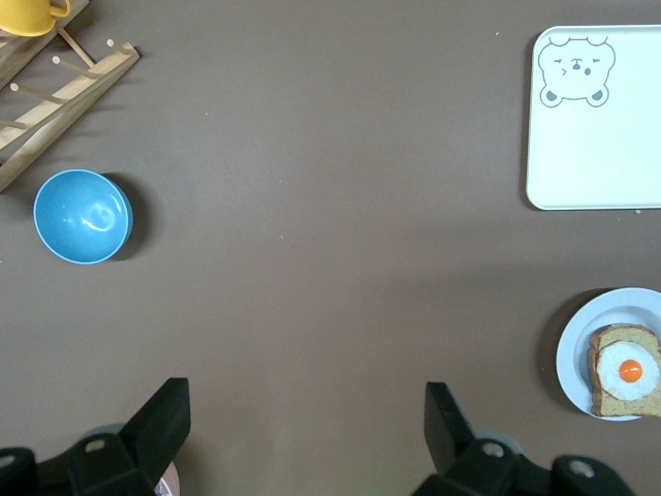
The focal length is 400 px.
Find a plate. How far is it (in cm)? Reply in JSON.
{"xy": [595, 95], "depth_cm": 60.2}
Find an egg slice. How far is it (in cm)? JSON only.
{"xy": [627, 369], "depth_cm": 61.0}
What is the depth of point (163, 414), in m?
0.128
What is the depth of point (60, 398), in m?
0.656
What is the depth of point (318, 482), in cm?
68.2
